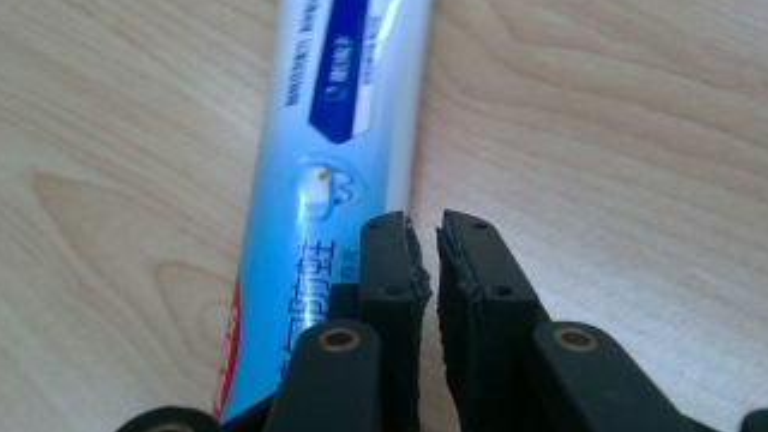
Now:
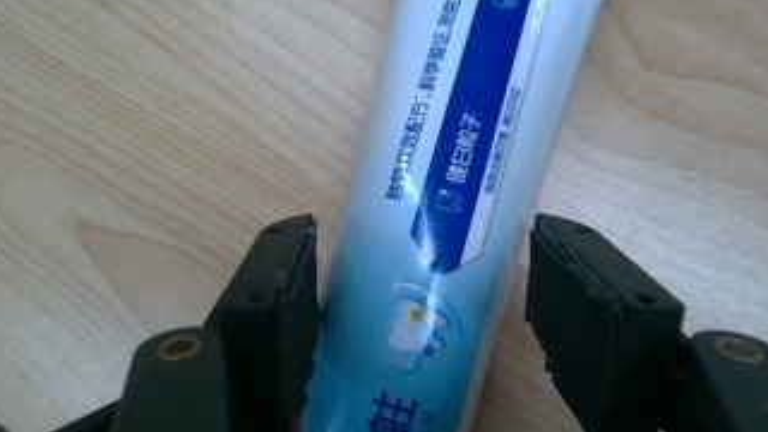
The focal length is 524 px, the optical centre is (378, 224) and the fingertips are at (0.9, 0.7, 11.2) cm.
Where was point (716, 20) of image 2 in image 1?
[571, 6]
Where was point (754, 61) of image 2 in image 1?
[601, 33]
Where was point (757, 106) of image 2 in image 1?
[606, 65]
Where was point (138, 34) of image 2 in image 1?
[110, 32]
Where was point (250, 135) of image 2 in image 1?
[192, 100]
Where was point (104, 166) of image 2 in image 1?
[65, 129]
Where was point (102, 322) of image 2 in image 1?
[42, 257]
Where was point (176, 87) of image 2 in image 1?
[135, 68]
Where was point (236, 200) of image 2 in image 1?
[176, 151]
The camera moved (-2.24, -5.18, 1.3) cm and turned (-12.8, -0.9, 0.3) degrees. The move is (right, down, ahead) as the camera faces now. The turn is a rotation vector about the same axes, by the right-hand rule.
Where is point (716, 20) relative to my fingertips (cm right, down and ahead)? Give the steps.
Match in image 1: (571, 6)
Lens distortion: small
Without the rotation = (571, 6) rotated by (12.8, 0.9, -0.3) degrees = (605, -152)
Shift in y = -152 - 20 = -172 px
Pixels from centre = -152 - 224 = -376 px
Depth = (focal length * move down - pixels from centre * move ahead) / shift = (524 * (-5.18) - (-376) * 1.3) / (-172) = (-2714.32 - (-488.8)) / (-172) = -2225.52 / (-172) = 12.9 cm
Right of the camera = (x - centre x) * depth / focal length = (716 - 378) * 12.9 / 524 = 8.3 cm
Down from the camera = (y - centre y) * depth / focal length = (20 - 224) * 12.9 / 524 = -5.0 cm
From the fingertips = (right, down, depth) - fingertips = (8.3, -5.0, 12.9) - (0.9, 0.7, 11.2) = (7.4, -5.7, 1.7) cm
Would the fingertips close on that exact spot? no
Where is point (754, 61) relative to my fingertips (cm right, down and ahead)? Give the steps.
Match in image 1: (601, 33)
Lens distortion: small
Without the rotation = (601, 33) rotated by (12.8, 0.9, -0.3) degrees = (637, -118)
Shift in y = -118 - 61 = -179 px
Pixels from centre = -118 - 224 = -342 px
Depth = (focal length * move down - pixels from centre * move ahead) / shift = (524 * (-5.18) - (-342) * 1.3) / (-179) = (-2714.32 - (-444.6)) / (-179) = -2269.72 / (-179) = 12.7 cm
Right of the camera: about 9.3 cm
Down from the camera: about -4.0 cm
From the fingertips = (right, down, depth) - fingertips = (9.3, -4.0, 12.7) - (0.9, 0.7, 11.2) = (8.4, -4.7, 1.5) cm
Would the fingertips close on that exact spot? no
